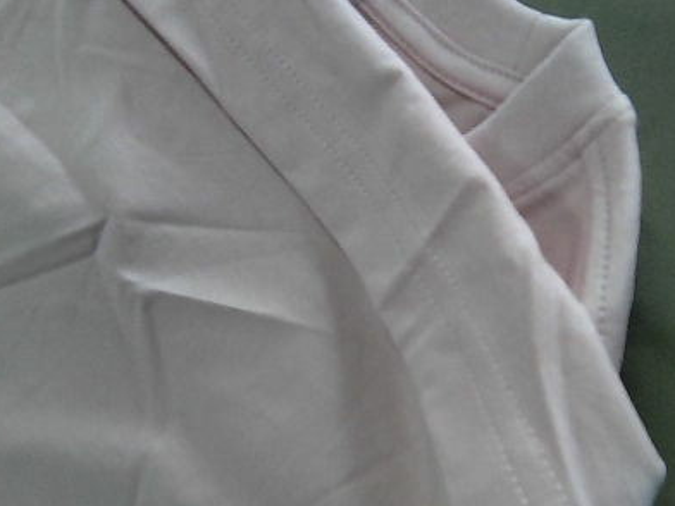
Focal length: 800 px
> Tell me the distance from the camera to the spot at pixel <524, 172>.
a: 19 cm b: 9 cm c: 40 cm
a
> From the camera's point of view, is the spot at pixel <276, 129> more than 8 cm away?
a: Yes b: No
a
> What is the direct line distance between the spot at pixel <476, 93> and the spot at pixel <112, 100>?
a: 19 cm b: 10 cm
b
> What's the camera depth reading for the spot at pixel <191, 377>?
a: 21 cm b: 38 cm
a
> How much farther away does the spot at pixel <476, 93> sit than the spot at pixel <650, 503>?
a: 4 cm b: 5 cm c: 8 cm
a
